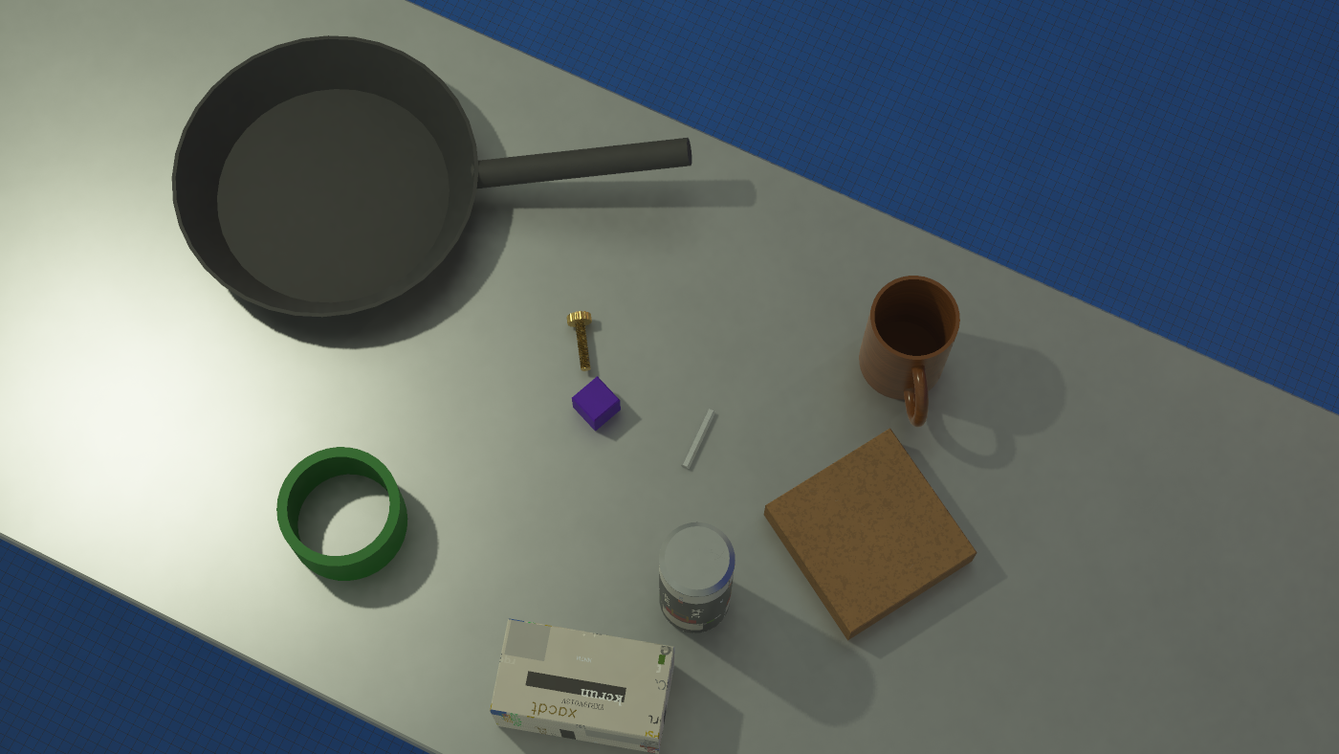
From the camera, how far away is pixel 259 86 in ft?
5.50

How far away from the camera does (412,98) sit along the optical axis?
66.17 inches

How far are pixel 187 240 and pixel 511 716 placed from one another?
453 millimetres

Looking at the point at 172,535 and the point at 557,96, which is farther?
the point at 557,96

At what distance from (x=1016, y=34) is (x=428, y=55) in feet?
3.78

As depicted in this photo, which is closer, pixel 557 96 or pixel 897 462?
pixel 897 462

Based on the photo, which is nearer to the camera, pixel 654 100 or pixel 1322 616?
pixel 1322 616

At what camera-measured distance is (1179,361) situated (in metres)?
1.63

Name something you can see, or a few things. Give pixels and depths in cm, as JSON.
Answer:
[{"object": "pan", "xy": [346, 175], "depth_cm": 167.3}, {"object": "bolt", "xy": [581, 333], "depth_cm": 162.0}]

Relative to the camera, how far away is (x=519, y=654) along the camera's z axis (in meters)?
1.48

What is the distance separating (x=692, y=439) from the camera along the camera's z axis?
1.60m

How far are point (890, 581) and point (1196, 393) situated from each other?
29.3 centimetres

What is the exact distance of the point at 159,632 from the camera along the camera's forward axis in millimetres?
2407

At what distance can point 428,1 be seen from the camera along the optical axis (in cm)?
266.7

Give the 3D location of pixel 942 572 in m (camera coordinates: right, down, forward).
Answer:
(0.203, 0.145, 1.544)

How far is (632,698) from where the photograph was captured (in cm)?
147.2

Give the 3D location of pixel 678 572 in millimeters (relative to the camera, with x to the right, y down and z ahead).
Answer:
(6, 135, 1437)

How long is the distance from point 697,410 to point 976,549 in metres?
0.24
